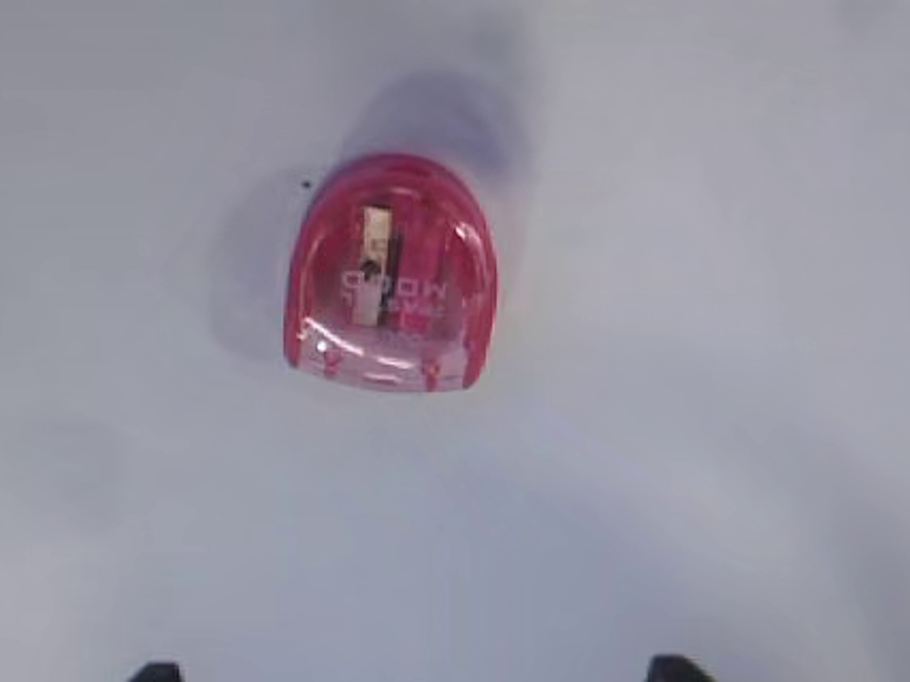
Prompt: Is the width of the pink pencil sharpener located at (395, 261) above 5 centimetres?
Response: No.

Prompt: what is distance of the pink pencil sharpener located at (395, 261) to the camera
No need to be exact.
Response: 18 centimetres or so.

